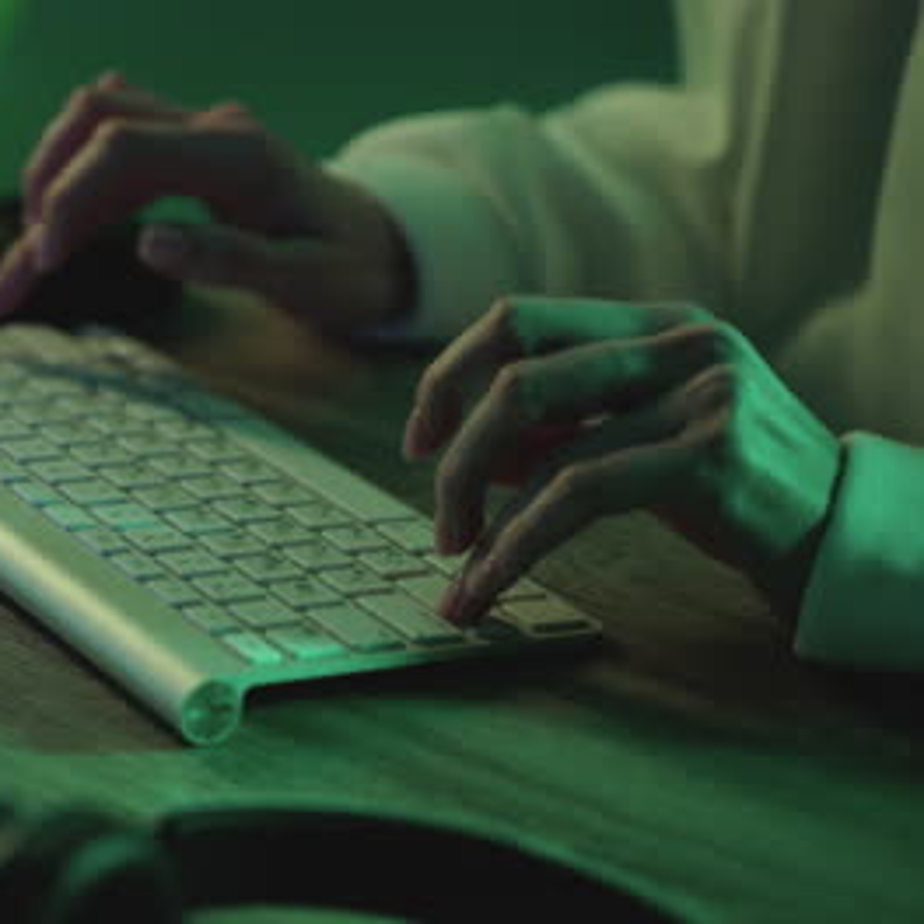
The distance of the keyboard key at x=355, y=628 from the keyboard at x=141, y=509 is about 3.6 inches.
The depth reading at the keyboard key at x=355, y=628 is 28.0 inches.
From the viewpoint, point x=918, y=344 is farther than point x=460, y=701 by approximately 13.5 inches.
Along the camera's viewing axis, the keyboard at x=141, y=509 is 30.6 inches out.
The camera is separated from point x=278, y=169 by 39.9 inches.
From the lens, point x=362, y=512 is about 31.0 inches away.
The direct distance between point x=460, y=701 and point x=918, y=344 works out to 16.7 inches.
